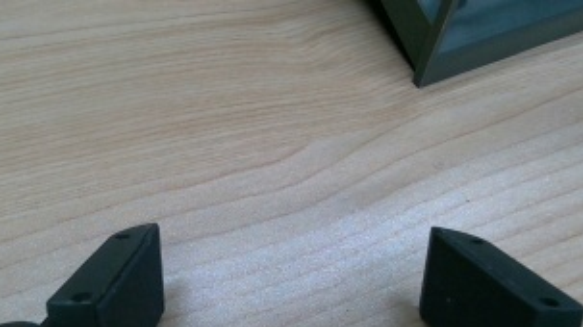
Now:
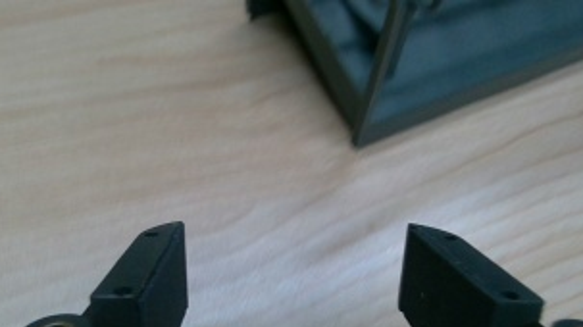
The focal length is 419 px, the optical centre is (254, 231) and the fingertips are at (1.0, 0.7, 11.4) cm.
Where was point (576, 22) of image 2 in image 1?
out of view
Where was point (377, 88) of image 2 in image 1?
[447, 18]
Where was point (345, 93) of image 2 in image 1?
[408, 30]
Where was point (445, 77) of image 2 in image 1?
[520, 8]
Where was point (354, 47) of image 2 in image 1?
out of view
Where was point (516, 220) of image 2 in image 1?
out of view
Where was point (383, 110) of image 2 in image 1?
[450, 45]
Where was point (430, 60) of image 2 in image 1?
out of view
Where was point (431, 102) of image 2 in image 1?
[505, 36]
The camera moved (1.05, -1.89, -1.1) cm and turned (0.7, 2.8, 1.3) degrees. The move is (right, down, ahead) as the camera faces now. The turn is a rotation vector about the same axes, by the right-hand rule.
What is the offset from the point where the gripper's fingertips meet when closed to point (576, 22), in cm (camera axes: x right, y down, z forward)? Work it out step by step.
Match in image 1: out of view, so can't triangulate
Depth by eye ≈ 18.1 cm
Right of the camera ≈ 14.1 cm
Down from the camera ≈ -9.1 cm
From the fingertips = (right, down, depth) - fingertips = (14.1, -9.1, 18.1) - (1.0, 0.7, 11.4) = (13.1, -9.8, 6.7) cm
Between the fingers? no
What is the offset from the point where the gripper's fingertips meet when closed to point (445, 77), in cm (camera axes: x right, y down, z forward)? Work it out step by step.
Match in image 1: (520, 8)
Lens distortion: small
Corrected for the turn = (520, 8) rotated by (-0.7, -2.8, -1.3) degrees = (486, 15)
Shift in y = 15 - 77 = -62 px
Pixels from centre = 15 - 231 = -216 px
Depth = (focal length · move down - pixels from centre · move ahead) / shift = (419 · (-1.89) - (-216) · (-1.1)) / (-62) = (-791.91 - 237.6) / (-62) = -1029.51 / (-62) = 16.6 cm
Right of the camera = (x - centre x) · depth / focal length = (445 - 254) · 16.6 / 419 = 7.6 cm
Down from the camera = (y - centre y) · depth / focal length = (77 - 231) · 16.6 / 419 = -6.1 cm
From the fingertips = (right, down, depth) - fingertips = (7.6, -6.1, 16.6) - (1.0, 0.7, 11.4) = (6.6, -6.8, 5.2) cm
Between the fingers? no
